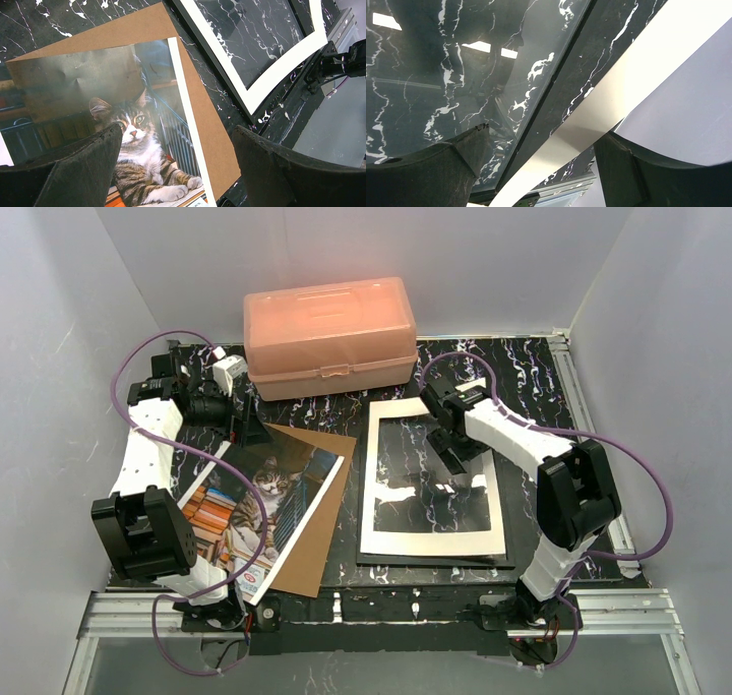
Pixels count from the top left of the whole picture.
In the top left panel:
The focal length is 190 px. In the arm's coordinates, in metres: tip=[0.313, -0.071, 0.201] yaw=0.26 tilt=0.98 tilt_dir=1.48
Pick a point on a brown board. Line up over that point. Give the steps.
Brown board: at (207, 121)
Spot straight below the gripper: (126, 117)
Gap right in the image: about 0.164 m
Gap up in the image: about -0.010 m
Image right, in the arm's axes = (cos(yaw), sin(yaw)) = (cos(0.26), sin(0.26)) = (0.966, 0.257)
Image up, in the arm's axes = (-sin(yaw), cos(yaw)) = (-0.257, 0.966)
Move = gap right * image right + gap up * image up = 0.164 * (0.966, 0.257) + (-0.010) * (-0.257, 0.966) = (0.161, 0.032) m
Goal = tip + move = (0.313, -0.071) + (0.161, 0.032) = (0.474, -0.039) m
Length of the move = sqrt(0.161^2 + 0.032^2) = 0.164 m
Already lined up (within 0.02 m)? 0.164 >= 0.02, so no
